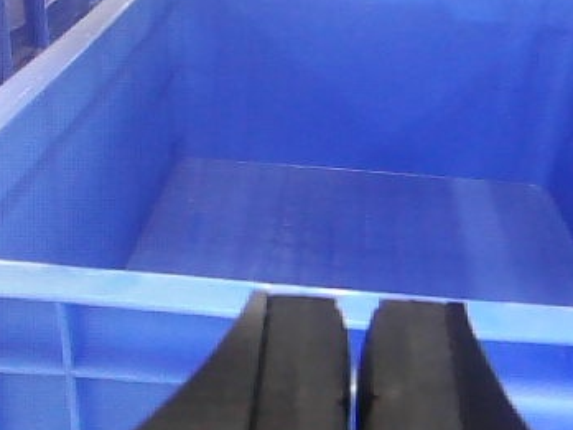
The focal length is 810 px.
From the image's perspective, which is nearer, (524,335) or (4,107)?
(524,335)

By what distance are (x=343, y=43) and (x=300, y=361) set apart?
52.0 centimetres

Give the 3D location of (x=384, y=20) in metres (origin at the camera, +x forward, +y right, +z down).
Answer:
(0.586, 0.071, -0.142)

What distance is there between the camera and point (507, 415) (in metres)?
0.091

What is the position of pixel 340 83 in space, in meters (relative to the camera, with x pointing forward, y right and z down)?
(0.613, 0.040, -0.100)

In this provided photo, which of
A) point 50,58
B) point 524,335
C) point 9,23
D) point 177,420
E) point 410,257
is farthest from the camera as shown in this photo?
point 9,23

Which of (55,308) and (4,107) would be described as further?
(4,107)

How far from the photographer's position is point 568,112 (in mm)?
590

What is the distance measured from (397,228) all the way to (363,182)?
74mm

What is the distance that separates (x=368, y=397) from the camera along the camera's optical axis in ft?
0.308

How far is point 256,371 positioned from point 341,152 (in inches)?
21.89

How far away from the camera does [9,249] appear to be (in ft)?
1.061

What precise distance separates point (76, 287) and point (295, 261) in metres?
0.323

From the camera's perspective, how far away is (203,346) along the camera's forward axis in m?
0.227

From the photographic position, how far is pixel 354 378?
0.106 m

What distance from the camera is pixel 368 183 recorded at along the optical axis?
0.638m

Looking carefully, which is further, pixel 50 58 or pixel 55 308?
pixel 50 58

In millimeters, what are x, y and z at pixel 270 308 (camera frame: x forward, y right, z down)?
(112, -2, 13)

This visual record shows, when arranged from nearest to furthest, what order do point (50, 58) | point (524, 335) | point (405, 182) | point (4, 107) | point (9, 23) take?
point (524, 335) → point (4, 107) → point (50, 58) → point (405, 182) → point (9, 23)

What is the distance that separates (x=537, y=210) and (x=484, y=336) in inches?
16.64

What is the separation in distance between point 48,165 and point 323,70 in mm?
296

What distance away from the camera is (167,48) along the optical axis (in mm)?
568

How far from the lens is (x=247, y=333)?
0.346ft
